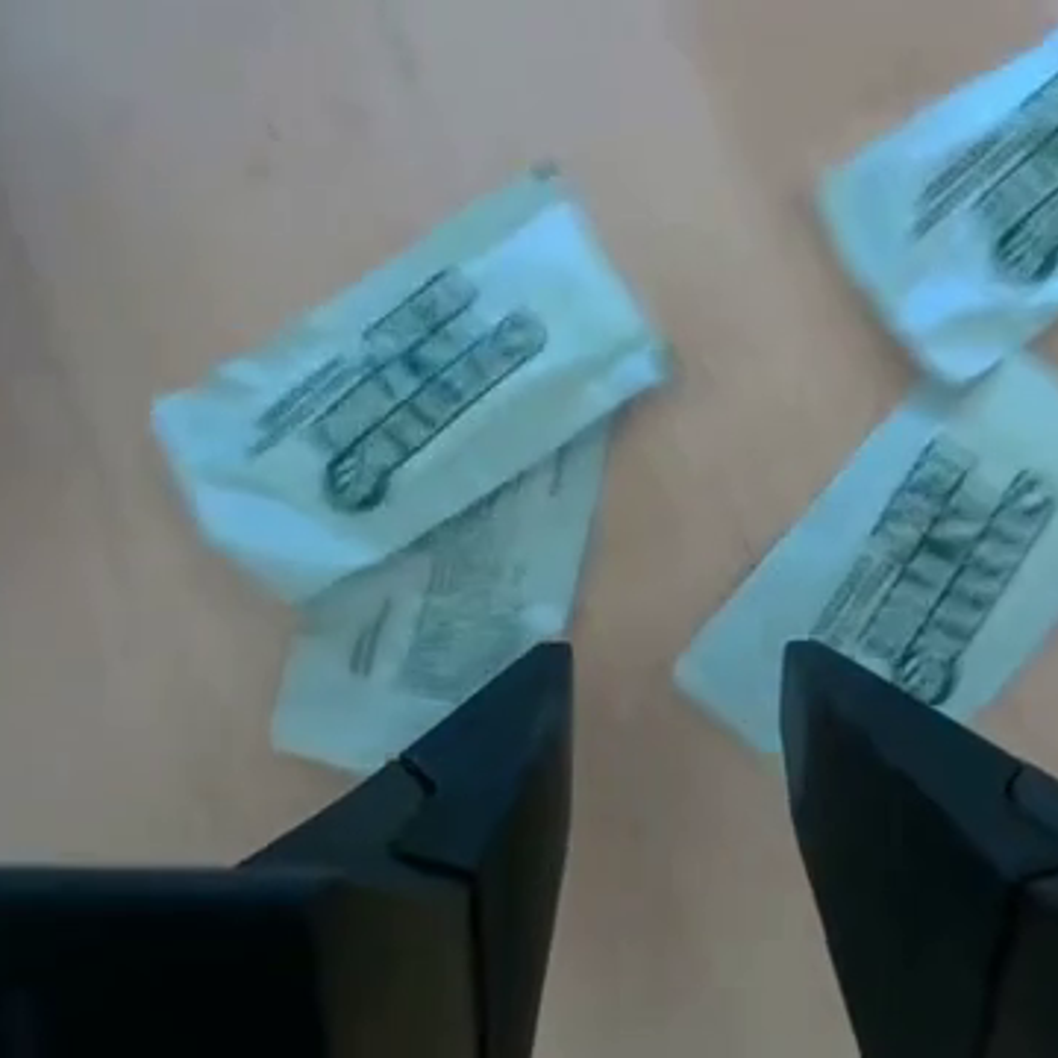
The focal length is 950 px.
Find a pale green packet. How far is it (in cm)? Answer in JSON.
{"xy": [342, 439], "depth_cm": 12.9}
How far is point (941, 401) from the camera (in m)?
0.127
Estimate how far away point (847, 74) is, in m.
0.131
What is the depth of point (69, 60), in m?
0.135
